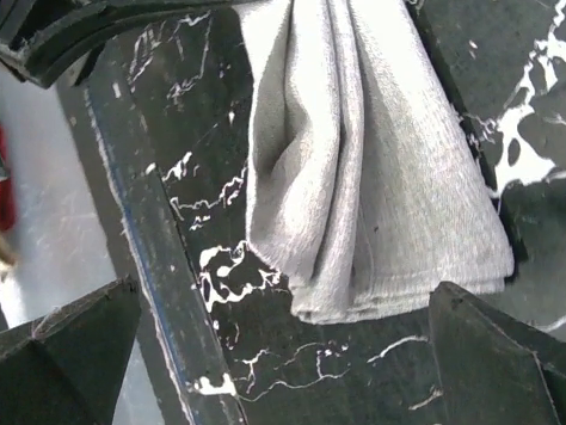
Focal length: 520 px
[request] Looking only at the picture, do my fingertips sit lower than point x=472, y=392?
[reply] No.
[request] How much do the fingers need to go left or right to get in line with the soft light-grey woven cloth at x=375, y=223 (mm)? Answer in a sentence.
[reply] Compared with the fingertips, the soft light-grey woven cloth at x=375, y=223 sits off to the side by 37 mm right.
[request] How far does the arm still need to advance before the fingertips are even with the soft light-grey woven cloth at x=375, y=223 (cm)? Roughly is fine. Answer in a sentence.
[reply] The gripper's remaining advance to be level with the soft light-grey woven cloth at x=375, y=223 is 6 cm.
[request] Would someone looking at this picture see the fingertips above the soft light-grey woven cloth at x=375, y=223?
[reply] No.
